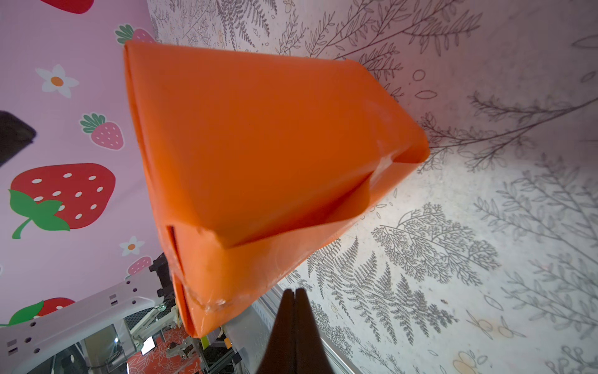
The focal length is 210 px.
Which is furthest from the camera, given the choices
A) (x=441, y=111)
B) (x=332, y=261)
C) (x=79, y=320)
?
(x=79, y=320)

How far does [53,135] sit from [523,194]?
2.588ft

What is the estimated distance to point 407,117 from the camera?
0.401ft

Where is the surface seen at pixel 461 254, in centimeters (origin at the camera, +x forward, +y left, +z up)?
(12.9, -10.3, -4.2)

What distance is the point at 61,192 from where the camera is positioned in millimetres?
525

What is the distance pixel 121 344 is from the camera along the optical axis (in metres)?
0.73

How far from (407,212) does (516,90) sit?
82 millimetres

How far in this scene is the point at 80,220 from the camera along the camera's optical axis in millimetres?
561

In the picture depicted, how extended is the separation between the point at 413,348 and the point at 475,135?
16.7 centimetres

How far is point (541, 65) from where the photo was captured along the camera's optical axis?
88mm

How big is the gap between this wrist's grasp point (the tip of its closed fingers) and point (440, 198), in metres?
0.11

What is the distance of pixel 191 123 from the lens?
6.0cm

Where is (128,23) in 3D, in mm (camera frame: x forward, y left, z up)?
(524, 419, 371)

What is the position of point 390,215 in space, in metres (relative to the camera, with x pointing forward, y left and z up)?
(0.160, -0.072, -0.024)

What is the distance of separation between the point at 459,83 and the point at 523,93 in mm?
25

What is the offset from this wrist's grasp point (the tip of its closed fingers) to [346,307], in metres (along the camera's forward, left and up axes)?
(0.134, -0.056, -0.078)

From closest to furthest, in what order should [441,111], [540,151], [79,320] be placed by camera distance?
1. [540,151]
2. [441,111]
3. [79,320]

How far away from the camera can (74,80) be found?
1.609 ft

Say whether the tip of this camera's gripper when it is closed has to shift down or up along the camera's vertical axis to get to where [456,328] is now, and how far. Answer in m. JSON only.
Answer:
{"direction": "down", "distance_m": 0.044}

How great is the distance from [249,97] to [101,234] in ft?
2.53

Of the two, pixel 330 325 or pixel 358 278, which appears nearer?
pixel 358 278

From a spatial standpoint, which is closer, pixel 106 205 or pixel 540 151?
pixel 540 151

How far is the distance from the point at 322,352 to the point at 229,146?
0.205 ft

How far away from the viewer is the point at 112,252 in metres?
0.63

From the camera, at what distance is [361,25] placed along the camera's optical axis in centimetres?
13.9

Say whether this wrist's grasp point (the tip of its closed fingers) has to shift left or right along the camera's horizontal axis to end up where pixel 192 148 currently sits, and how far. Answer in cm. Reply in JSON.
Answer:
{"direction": "left", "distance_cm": 2.7}

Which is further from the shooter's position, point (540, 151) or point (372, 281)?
point (372, 281)
